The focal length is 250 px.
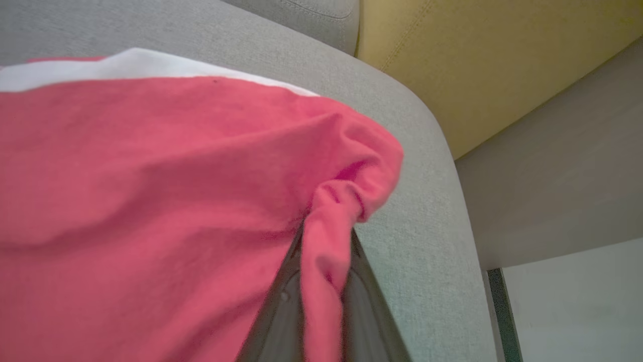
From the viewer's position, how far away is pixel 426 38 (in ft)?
1.083

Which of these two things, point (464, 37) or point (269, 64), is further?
point (464, 37)

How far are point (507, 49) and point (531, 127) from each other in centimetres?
18.1

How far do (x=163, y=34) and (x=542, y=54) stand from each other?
0.440 meters

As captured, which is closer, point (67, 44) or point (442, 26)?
point (67, 44)

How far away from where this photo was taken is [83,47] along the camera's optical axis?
0.488 ft

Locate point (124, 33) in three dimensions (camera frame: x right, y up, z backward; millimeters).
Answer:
(-140, 119, -168)

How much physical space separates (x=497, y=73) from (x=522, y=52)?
37 millimetres

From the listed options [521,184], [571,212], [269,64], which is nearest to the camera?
[269,64]

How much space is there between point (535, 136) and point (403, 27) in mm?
298

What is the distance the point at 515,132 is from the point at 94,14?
58.7cm

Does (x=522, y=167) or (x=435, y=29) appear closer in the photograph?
(x=435, y=29)

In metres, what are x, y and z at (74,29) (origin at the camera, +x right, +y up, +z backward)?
(-0.164, 0.114, -0.153)

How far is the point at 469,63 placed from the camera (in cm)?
33.7

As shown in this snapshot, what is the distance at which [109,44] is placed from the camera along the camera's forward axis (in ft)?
0.519

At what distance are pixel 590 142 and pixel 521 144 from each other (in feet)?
0.313

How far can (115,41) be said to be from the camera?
0.530 ft

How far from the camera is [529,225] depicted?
418 millimetres

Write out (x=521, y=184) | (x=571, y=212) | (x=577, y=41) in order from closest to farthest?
(x=577, y=41), (x=571, y=212), (x=521, y=184)

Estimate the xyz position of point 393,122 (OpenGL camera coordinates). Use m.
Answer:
(0.077, 0.085, -0.268)

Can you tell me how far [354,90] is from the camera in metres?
0.264

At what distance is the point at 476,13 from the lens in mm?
288

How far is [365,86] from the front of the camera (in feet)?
0.909
